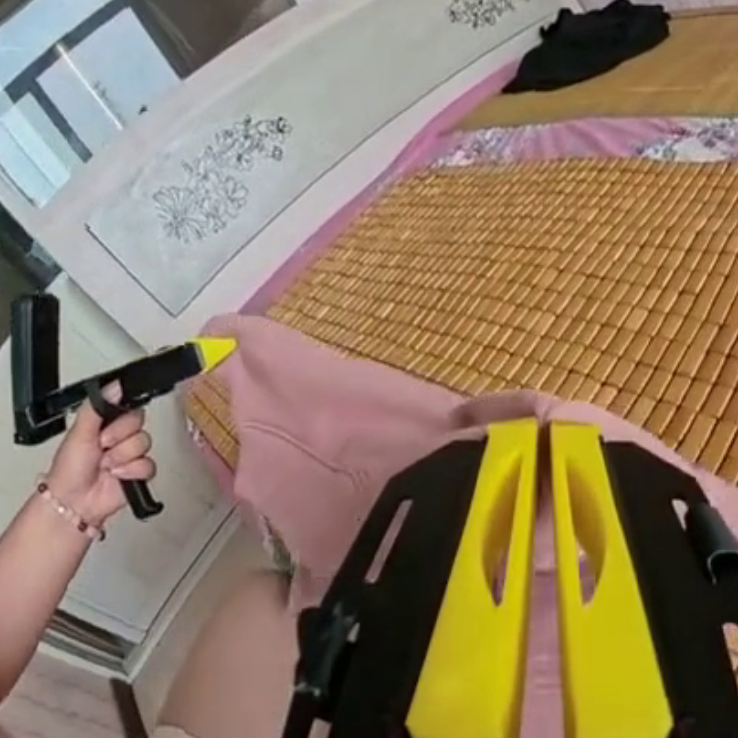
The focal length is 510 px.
Depth-wise, of point (159, 612) and point (340, 6), the nearer is point (340, 6).
Point (669, 79) has a depth from the camera of 34.1 inches.
The direct distance between point (574, 55) and point (340, 6) works out to 24.5 inches.
Looking at point (207, 543) and point (558, 128), the camera sits closer to point (558, 128).
